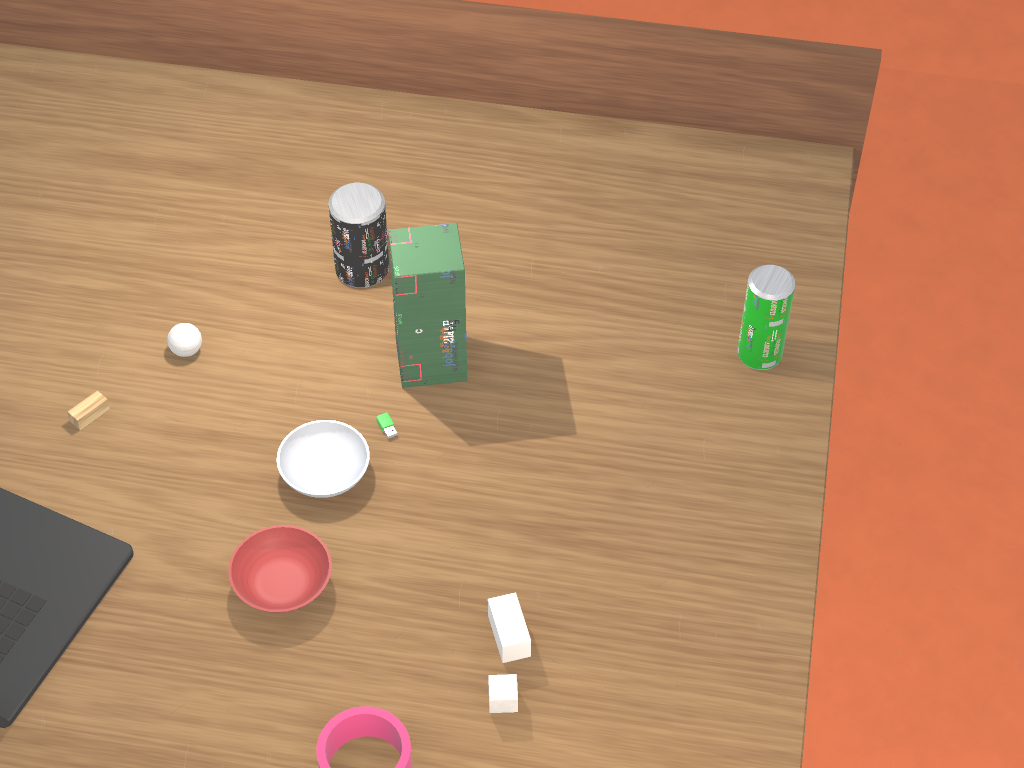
true width of the bowl at (x=323, y=458)	0.10 m
